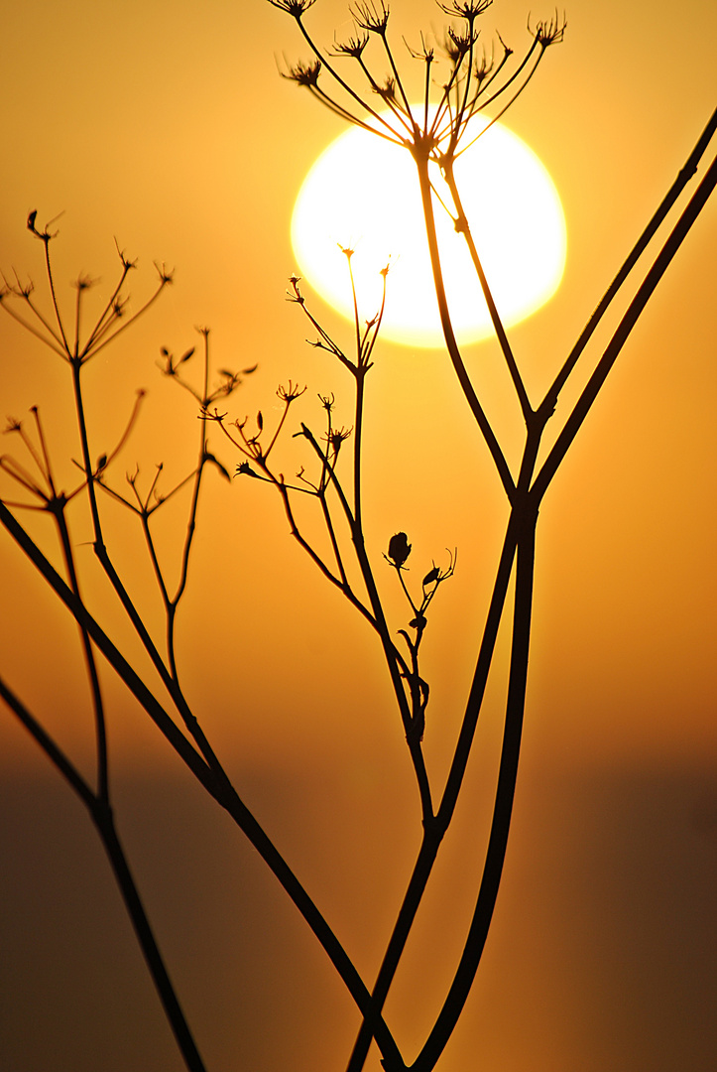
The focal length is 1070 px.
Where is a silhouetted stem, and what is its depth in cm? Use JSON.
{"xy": [449, 327], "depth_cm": 28.8}
